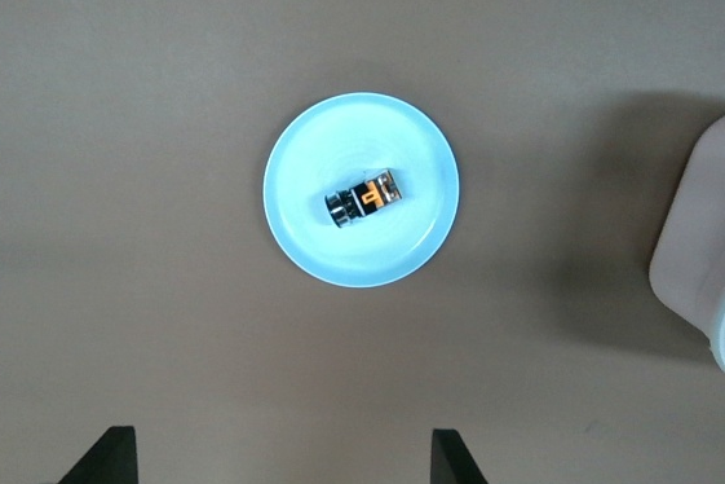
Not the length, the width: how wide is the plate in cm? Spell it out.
nineteen centimetres
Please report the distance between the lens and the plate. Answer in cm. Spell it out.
fifty-one centimetres
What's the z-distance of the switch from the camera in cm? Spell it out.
forty-six centimetres
